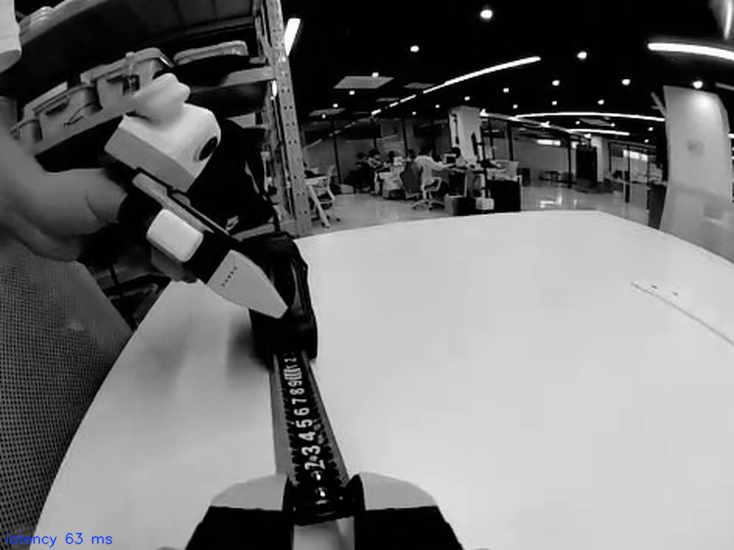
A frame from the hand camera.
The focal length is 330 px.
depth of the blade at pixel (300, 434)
Roughly 13.0 cm.
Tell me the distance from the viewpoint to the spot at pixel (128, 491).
The depth is 10.9 cm.
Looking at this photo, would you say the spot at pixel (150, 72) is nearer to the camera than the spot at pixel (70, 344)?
no
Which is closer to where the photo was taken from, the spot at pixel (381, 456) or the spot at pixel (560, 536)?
The spot at pixel (560, 536) is nearer.
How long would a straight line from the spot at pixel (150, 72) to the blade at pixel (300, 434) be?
My estimate is 127.2 cm.
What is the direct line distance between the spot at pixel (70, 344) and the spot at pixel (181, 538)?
The distance is about 22.1 cm.
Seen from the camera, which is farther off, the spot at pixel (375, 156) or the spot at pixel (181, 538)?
The spot at pixel (375, 156) lies farther out.
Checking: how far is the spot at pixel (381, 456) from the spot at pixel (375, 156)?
About 645.2 cm, straight-line.
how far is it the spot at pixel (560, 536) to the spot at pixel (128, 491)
Best guess: 20.9 cm.
